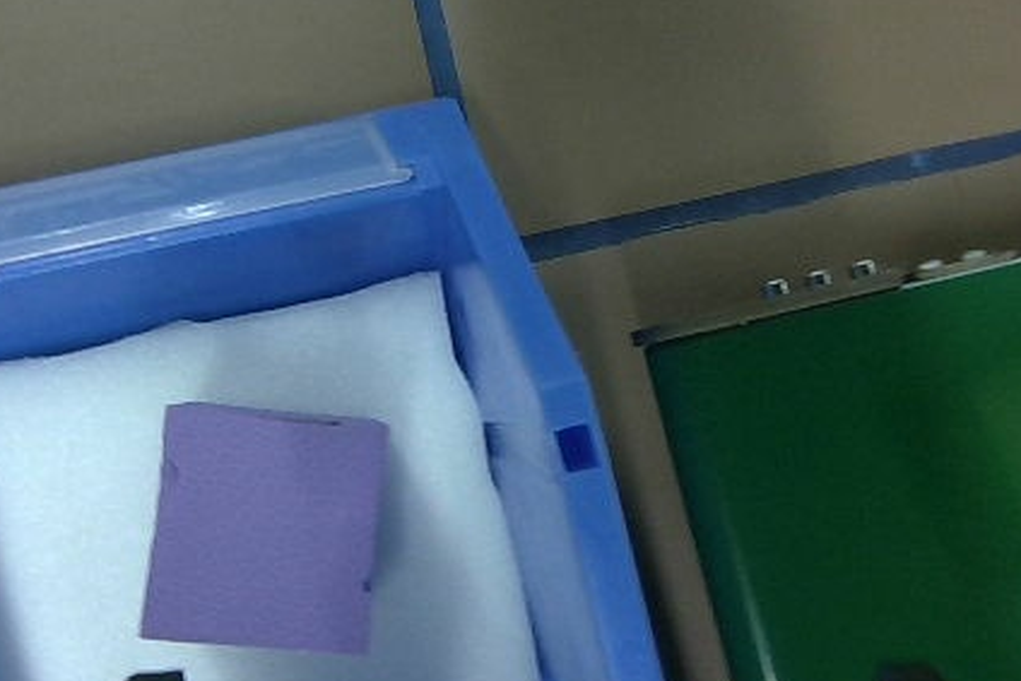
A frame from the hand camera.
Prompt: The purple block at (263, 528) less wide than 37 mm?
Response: No.

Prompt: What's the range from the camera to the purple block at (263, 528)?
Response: Maybe 29.1 cm.

